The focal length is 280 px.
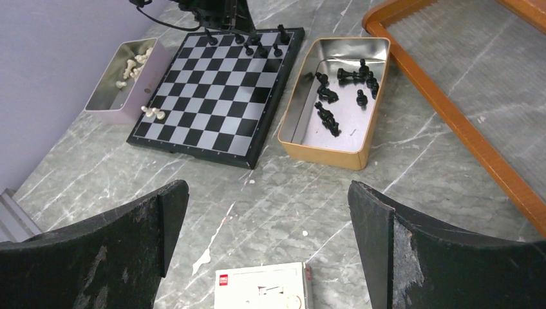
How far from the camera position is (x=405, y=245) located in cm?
8.2

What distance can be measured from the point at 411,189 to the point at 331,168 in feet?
0.337

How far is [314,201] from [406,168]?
0.410ft

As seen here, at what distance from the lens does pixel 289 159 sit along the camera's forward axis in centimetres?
41.6

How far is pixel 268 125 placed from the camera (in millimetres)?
450

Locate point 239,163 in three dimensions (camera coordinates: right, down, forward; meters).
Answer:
(-0.059, 0.016, 0.426)

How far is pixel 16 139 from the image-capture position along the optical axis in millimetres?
598

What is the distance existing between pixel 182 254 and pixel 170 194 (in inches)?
12.56

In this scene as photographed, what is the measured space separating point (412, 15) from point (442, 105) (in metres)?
0.201

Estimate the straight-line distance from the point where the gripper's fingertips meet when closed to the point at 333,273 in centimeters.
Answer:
22.8

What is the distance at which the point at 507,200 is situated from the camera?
0.303 m

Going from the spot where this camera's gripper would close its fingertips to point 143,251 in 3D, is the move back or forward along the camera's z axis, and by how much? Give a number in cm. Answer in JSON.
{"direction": "back", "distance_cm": 4.8}

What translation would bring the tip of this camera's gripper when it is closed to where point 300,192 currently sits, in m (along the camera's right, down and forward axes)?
(0.037, 0.036, 0.238)

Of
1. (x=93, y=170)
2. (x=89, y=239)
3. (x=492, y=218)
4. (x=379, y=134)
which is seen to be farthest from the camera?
(x=93, y=170)

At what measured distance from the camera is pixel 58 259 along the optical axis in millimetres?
63

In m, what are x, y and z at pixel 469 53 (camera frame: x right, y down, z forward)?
(0.274, -0.143, 0.396)

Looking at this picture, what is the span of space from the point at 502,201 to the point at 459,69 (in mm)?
192

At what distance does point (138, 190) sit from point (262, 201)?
0.783 ft

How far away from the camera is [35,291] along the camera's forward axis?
58 millimetres

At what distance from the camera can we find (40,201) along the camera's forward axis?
56.4 cm

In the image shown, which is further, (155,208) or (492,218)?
(492,218)

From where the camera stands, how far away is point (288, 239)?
364 mm

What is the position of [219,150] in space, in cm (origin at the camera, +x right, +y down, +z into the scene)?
(-9.3, -0.3, 44.5)

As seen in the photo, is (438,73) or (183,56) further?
(183,56)

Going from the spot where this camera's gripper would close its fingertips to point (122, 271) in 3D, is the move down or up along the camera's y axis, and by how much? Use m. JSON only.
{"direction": "down", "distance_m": 0.019}

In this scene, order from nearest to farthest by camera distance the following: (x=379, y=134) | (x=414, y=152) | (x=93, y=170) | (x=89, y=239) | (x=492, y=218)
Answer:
1. (x=89, y=239)
2. (x=492, y=218)
3. (x=414, y=152)
4. (x=379, y=134)
5. (x=93, y=170)

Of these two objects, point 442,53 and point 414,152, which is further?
point 442,53
